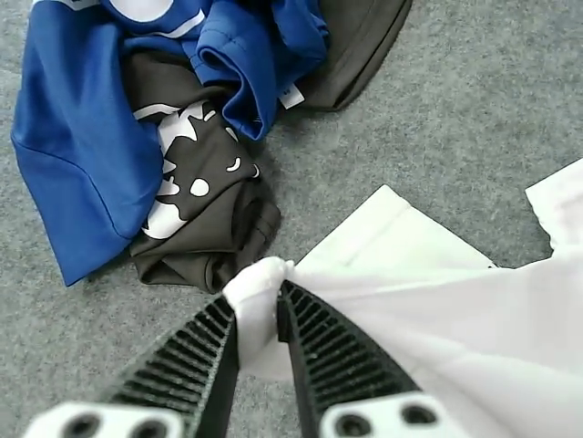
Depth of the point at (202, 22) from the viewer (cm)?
Maybe 24.5 cm.
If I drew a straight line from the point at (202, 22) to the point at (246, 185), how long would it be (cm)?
Estimated: 10.0 cm.
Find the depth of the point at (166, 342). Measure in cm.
Roughly 9.7 cm from the viewpoint.
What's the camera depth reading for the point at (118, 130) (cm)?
It's roughly 22.0 cm from the lens.
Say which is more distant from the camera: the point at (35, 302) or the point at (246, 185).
Probably the point at (35, 302).
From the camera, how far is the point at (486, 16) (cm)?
Its depth is about 26.0 cm.
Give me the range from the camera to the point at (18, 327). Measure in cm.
That's 27.1 cm.
